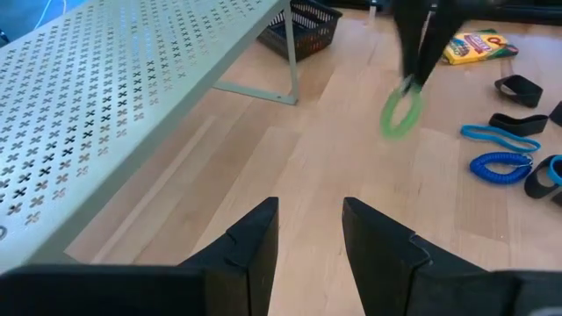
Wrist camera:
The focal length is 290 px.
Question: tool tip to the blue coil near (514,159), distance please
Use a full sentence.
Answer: The blue coil near (514,159) sits 0.315 m from the gripper's fingertips.

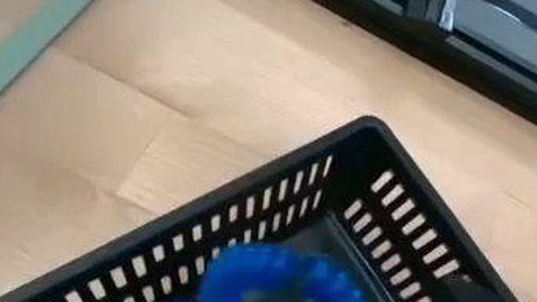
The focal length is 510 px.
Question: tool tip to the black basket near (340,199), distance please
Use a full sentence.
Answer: The black basket near (340,199) sits 0.111 m from the gripper's fingertips.

